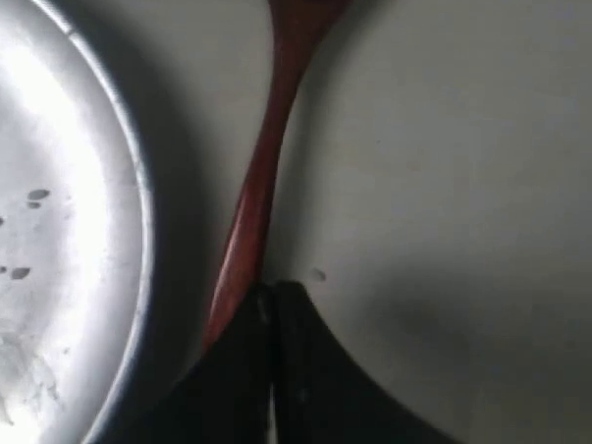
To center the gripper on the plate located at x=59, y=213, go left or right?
The plate located at x=59, y=213 lies to the gripper's left.

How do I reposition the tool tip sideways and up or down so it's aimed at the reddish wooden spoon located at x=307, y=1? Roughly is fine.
To point right at the reddish wooden spoon located at x=307, y=1, I need to shift 0 in to the right and 3 in up.

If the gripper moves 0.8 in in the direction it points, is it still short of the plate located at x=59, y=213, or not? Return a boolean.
True

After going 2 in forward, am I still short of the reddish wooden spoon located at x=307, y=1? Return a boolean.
True

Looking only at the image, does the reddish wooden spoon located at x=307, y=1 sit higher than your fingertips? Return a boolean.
True.

